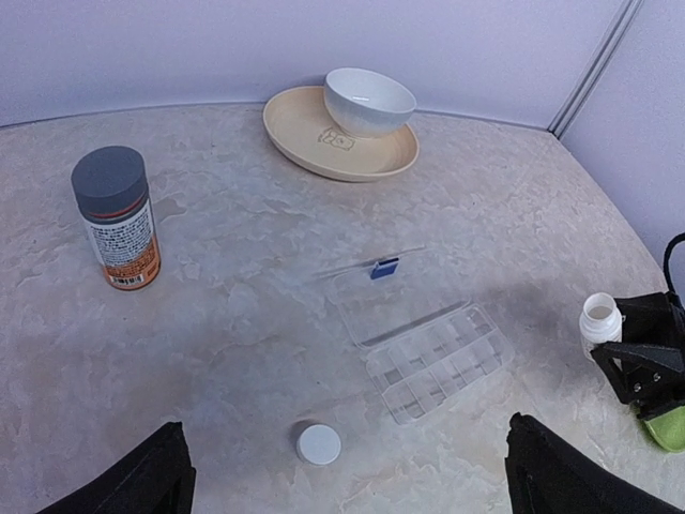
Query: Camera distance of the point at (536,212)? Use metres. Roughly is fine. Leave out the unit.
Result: 0.50
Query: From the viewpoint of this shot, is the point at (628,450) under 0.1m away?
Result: No.
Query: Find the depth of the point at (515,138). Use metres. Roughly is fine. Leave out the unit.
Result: 0.65
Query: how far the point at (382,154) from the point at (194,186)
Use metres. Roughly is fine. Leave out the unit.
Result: 0.24
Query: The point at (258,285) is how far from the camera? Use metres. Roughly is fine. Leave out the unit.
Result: 0.31
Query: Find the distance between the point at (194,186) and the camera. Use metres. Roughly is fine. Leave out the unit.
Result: 0.36
